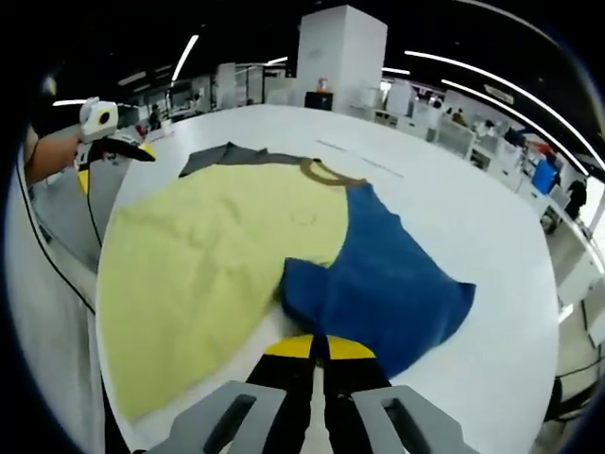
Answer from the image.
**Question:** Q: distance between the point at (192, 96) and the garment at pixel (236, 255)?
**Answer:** 618.0 cm

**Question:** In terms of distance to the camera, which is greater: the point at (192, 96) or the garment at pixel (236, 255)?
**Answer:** the point at (192, 96)

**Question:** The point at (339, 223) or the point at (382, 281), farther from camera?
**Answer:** the point at (339, 223)

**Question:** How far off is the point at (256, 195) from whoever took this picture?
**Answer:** 28.2 cm

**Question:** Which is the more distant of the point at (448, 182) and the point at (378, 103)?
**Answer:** the point at (378, 103)

